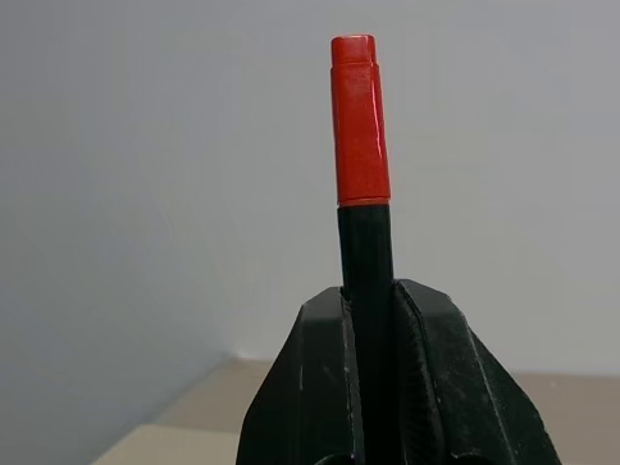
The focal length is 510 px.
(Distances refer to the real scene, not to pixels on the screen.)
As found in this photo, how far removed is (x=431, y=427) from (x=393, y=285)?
0.131 feet

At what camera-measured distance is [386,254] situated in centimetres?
9.6

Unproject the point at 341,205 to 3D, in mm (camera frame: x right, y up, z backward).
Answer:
(6, 5, -99)

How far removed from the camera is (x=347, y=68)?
0.102 m

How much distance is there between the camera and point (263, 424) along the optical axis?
2.49 inches

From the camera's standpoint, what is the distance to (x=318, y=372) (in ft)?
0.223

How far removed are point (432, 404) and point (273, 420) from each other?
2.0 cm

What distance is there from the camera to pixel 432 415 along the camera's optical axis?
61mm

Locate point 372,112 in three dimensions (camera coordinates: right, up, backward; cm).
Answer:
(1.2, 2.4, -10.1)

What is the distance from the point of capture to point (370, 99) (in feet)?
0.332

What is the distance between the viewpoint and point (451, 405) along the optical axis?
0.061 m

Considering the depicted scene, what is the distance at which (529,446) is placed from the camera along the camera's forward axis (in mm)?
58

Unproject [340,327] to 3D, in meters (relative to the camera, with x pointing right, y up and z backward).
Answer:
(0.005, -0.015, -0.078)

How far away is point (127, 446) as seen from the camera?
439mm
